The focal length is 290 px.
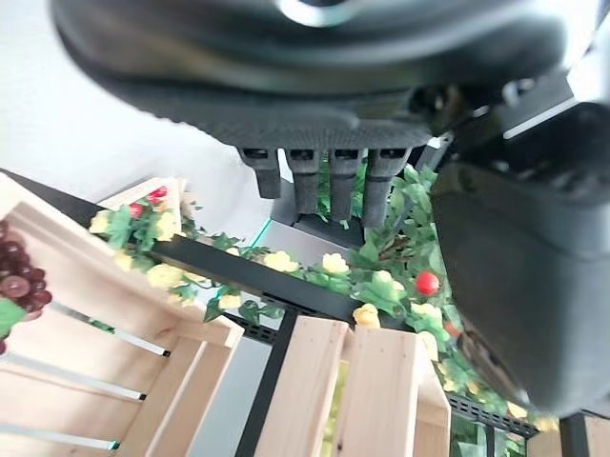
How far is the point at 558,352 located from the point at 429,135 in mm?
60

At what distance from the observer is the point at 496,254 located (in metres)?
0.068

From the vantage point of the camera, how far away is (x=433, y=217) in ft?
0.276

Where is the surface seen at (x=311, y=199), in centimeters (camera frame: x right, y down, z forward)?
(-0.5, -2.5, 17.1)

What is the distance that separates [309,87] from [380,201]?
11.6 centimetres

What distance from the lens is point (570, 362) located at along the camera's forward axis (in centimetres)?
6.9

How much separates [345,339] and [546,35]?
28.2cm

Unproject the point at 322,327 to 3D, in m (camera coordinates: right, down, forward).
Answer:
(0.003, 0.092, 0.306)

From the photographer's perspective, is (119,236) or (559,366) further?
(119,236)

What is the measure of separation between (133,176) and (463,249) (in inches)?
44.96

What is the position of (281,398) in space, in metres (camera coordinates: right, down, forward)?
(-0.037, 0.150, 0.274)

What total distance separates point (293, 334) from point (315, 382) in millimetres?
59

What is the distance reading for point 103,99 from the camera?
0.756 meters

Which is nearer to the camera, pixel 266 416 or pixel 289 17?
pixel 289 17

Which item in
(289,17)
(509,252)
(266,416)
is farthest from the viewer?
(266,416)

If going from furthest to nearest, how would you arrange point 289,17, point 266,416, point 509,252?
point 266,416 → point 509,252 → point 289,17

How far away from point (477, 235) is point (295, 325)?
0.276 meters

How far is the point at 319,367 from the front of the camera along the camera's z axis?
278 mm

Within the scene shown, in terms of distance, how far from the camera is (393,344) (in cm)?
26.7

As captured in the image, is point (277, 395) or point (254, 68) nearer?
point (254, 68)

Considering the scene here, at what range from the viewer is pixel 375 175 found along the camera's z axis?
0.142 metres

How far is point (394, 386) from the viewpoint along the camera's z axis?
0.811 feet

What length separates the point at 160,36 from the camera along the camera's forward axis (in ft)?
0.127
